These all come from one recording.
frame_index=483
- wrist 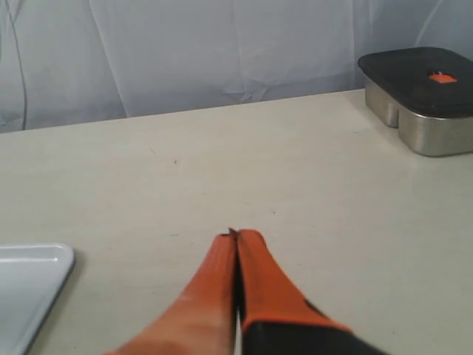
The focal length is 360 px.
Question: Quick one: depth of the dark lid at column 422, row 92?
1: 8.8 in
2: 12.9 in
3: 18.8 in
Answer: 3

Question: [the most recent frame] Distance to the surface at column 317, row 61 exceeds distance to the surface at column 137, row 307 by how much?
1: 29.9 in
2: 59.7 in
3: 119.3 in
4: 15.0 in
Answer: 4

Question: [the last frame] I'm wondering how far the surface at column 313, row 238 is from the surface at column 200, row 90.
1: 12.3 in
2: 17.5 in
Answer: 2

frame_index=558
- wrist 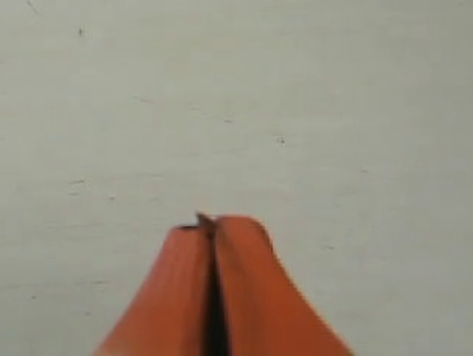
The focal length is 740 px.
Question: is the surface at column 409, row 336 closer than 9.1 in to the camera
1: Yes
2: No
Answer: 2

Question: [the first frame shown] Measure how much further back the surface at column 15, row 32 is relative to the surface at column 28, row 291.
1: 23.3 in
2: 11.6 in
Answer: 2

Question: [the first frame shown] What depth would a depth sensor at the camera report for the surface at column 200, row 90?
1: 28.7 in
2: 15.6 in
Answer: 1

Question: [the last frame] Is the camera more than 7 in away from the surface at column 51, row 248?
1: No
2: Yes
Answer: 2

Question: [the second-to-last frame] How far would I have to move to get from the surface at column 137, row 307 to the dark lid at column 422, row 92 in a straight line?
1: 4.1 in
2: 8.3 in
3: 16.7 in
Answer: 3

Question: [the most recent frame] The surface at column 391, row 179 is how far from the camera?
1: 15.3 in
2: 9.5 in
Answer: 1

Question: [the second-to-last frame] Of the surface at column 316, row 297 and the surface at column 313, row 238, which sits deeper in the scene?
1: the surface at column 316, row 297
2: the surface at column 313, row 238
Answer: 2

